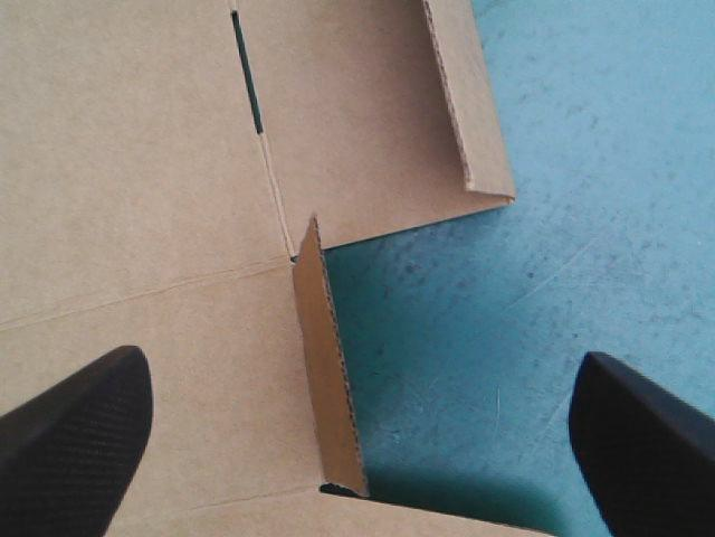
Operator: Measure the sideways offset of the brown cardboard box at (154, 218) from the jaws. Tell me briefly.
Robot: For the brown cardboard box: 99 millimetres left.
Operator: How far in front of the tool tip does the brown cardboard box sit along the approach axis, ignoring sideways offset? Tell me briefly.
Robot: Around 152 millimetres forward.
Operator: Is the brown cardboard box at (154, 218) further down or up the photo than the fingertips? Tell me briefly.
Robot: The brown cardboard box at (154, 218) is further up in the photo.
